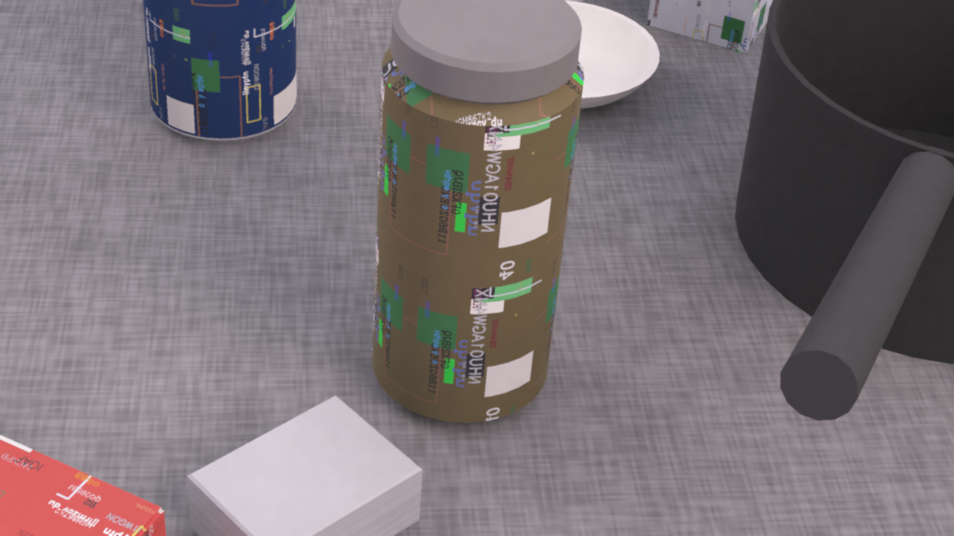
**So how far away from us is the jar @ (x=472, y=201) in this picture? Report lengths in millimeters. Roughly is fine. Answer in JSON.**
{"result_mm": 518}

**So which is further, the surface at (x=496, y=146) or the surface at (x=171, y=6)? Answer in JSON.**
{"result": "surface at (x=171, y=6)"}

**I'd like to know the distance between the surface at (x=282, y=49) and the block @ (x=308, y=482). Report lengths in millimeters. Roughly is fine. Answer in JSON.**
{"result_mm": 245}

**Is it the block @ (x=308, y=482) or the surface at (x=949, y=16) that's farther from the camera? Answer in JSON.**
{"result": "surface at (x=949, y=16)"}

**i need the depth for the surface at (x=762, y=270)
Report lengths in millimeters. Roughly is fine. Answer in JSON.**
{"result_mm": 667}

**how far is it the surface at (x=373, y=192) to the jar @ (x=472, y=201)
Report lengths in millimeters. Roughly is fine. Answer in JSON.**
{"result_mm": 184}

